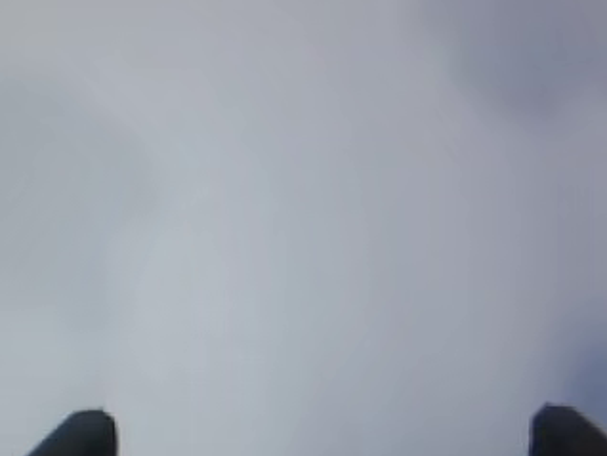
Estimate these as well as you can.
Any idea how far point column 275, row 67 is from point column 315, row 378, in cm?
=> about 10.0 cm
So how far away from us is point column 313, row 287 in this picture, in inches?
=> about 11.8 in
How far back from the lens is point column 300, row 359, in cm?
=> about 30.2 cm
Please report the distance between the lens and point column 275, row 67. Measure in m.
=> about 0.297 m
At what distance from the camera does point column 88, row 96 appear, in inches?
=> about 11.9 in
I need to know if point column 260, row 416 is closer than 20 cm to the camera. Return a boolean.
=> false
